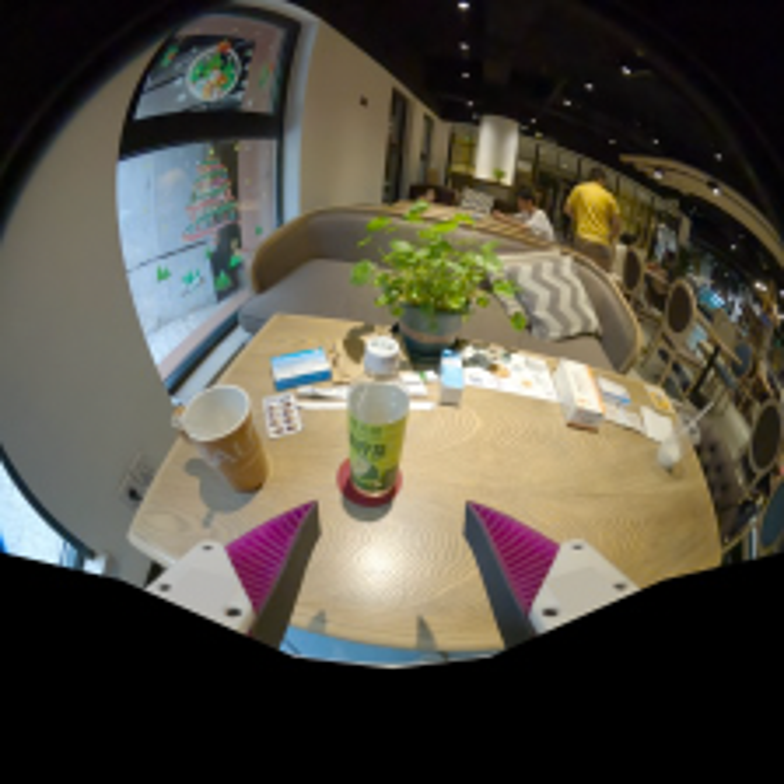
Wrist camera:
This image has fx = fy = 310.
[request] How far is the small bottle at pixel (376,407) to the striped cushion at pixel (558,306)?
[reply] Approximately 125.5cm
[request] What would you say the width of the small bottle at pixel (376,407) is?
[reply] Approximately 5.6cm
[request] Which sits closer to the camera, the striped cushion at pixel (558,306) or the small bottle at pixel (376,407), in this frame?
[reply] The small bottle
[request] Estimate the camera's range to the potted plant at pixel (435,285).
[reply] Approximately 51.0cm
